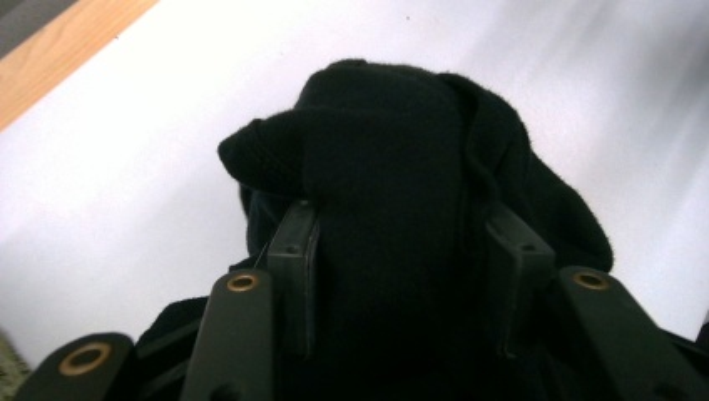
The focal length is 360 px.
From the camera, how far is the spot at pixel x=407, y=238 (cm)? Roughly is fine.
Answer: I'd say 9 centimeters.
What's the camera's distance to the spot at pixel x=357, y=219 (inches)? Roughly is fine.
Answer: About 3 inches from the camera.
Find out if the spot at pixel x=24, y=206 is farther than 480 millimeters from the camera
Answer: No
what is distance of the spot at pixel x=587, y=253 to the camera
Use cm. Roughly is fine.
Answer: 11 centimeters from the camera.
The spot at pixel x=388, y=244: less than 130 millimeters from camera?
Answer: Yes
